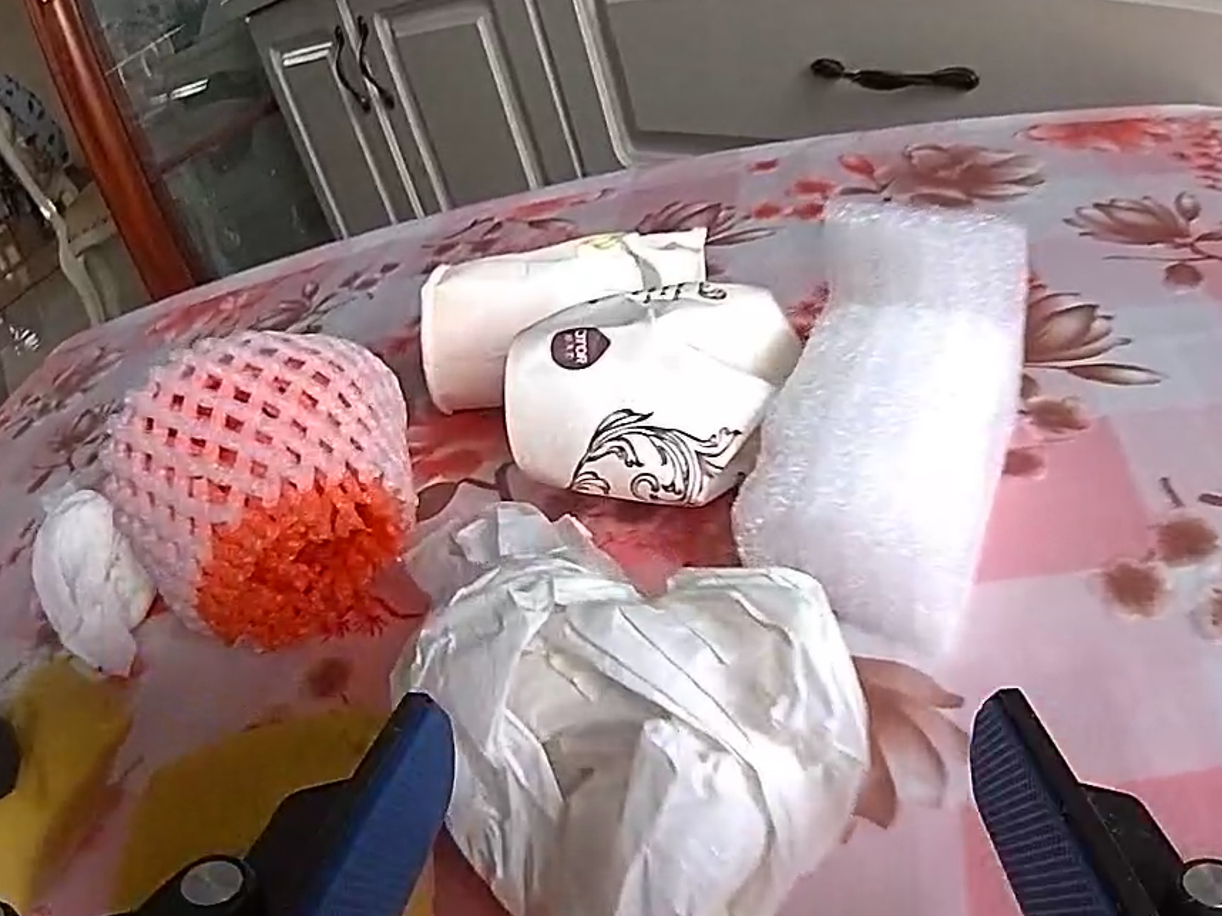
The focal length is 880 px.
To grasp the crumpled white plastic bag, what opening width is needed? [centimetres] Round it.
Roughly 7 cm.
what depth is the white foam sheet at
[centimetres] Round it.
I'd say 19 cm.
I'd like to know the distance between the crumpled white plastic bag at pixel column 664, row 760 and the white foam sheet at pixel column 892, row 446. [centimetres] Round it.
They're about 9 cm apart.
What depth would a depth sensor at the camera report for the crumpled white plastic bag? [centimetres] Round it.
12 cm, roughly.
